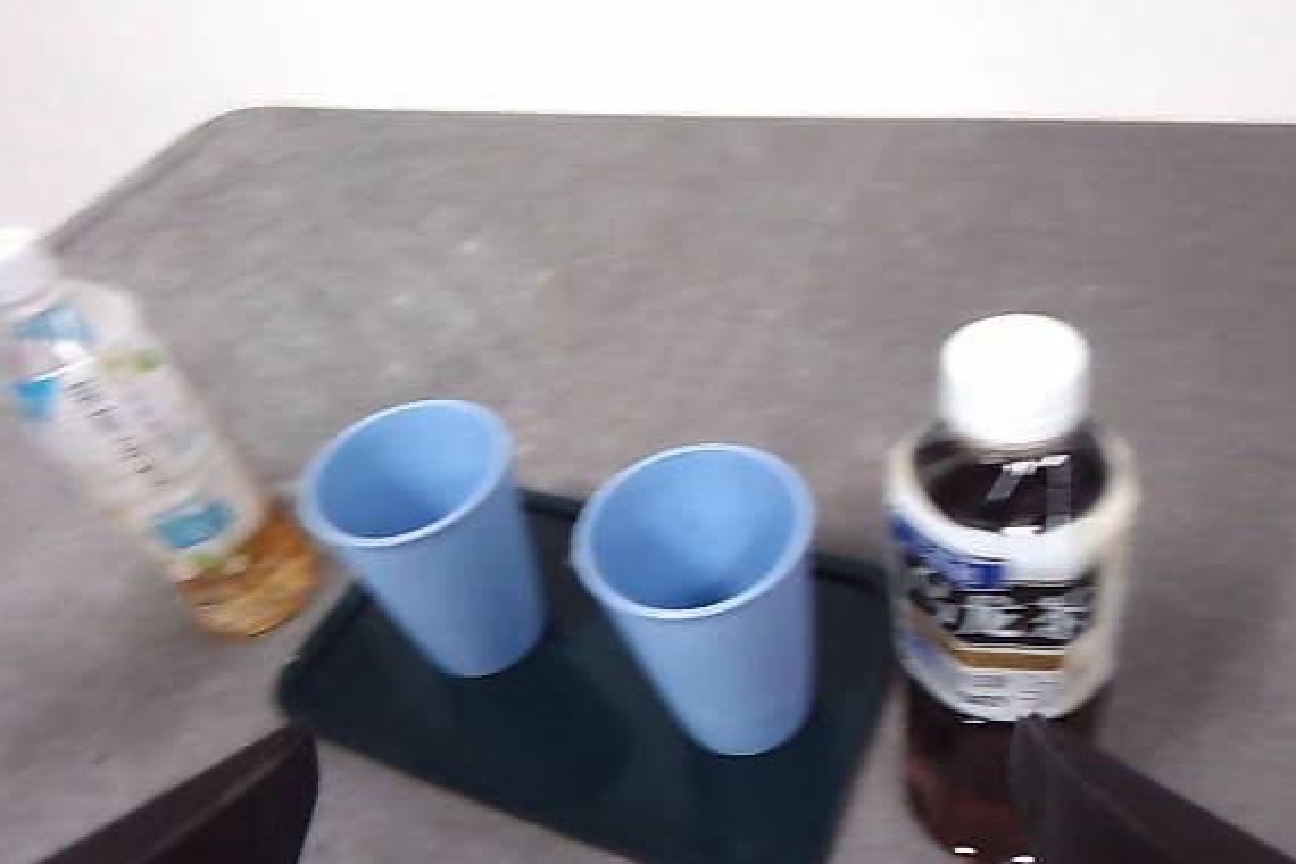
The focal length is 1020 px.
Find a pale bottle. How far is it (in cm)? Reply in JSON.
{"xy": [135, 451], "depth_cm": 42.3}
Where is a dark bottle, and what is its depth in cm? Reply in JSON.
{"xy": [1010, 590], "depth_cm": 25.9}
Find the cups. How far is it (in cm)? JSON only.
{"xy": [424, 535], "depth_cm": 38.2}
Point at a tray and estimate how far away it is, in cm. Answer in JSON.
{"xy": [603, 760], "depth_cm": 42.3}
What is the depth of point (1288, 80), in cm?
64.2
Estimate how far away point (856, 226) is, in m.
0.67
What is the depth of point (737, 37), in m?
0.76
